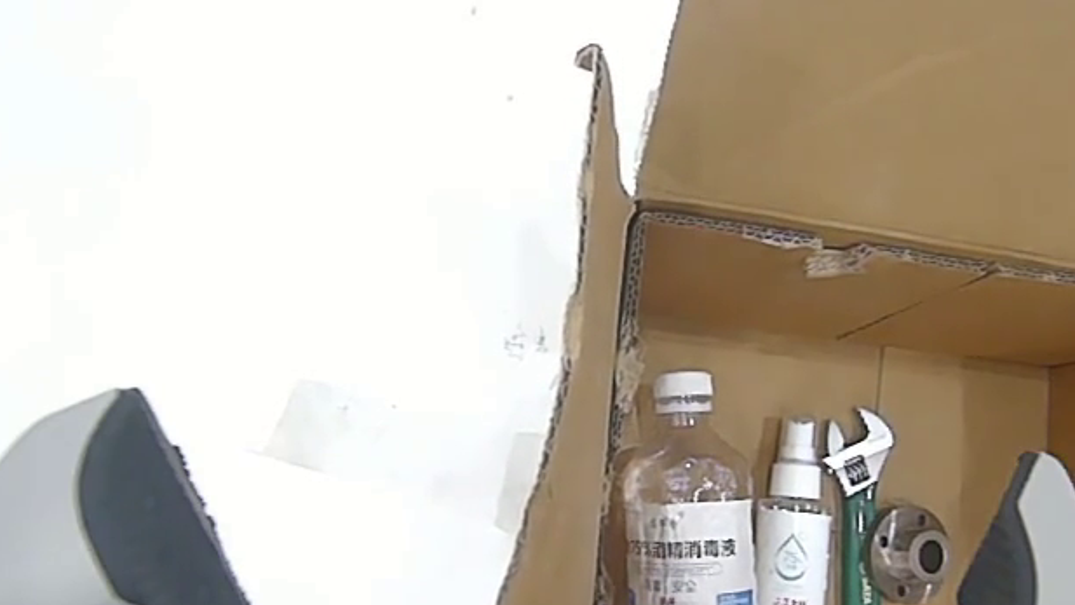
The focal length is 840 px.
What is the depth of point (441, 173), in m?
0.460
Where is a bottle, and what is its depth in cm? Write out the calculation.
Position in the image: (687, 490)
Edges: (628, 557), (751, 551)
Apparent span = √((751 - 628)² + (557 - 551)²) = 123 px
True span ≈ 5.9 cm
Distance from the camera = focal length · true span / apparent span = 840 · 5.9 / 123 = 40.3 cm
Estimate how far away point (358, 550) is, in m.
0.438
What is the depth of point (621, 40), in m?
0.481
